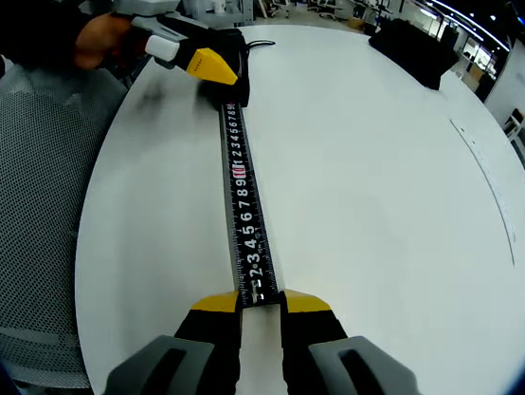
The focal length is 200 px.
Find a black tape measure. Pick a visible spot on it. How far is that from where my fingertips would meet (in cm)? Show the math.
Where the fingertips would meet: at (260, 288), depth ≈ 12.5 cm
Black tape measure: at (250, 251), depth ≈ 12.7 cm
Forward = object depth − fingertip depth = 12.7 − 12.5 = 0.2 cm
Right of the fingertips ≈ -0.6 cm
Down from the fingertips ≈ -2.7 cm
Distance = √(forward² + right² + down²) = √(0.2² + (-0.6)² + (-2.7)²) = 2.8 cm
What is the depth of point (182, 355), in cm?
4.8
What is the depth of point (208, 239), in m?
0.145
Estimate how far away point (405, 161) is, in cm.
17.4
